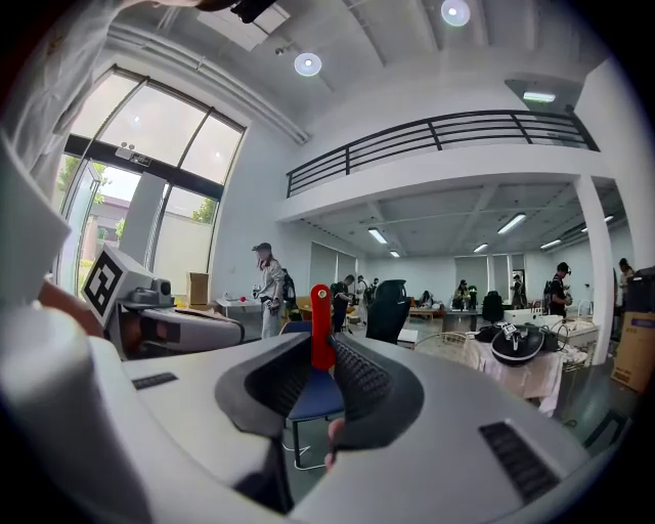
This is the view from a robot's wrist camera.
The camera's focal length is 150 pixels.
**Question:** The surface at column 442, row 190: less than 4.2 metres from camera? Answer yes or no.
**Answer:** yes

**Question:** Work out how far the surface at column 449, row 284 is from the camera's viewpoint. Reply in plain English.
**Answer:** 4.90 metres.

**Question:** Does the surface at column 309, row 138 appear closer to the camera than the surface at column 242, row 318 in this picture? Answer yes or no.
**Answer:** no

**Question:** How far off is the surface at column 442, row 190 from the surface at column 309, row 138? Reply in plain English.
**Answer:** Roughly 3.42 metres in a straight line.

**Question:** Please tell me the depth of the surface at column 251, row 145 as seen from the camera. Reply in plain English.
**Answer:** Maybe 2.72 metres.

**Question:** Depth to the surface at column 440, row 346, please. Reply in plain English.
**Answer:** Approximately 2.70 metres.

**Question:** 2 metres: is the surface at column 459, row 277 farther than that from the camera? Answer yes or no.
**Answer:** yes

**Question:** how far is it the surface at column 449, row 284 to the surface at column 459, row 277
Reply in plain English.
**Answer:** I get 0.49 metres.

